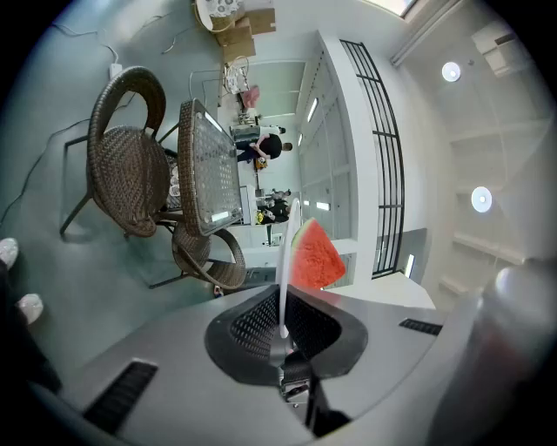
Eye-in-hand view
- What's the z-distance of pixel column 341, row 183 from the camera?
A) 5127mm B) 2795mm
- B
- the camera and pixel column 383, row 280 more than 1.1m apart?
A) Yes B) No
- A
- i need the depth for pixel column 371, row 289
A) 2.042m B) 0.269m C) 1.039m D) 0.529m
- A
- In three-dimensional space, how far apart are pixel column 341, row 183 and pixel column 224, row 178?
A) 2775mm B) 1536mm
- A
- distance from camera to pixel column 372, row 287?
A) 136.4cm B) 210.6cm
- B
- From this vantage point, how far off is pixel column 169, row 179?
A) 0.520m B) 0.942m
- A
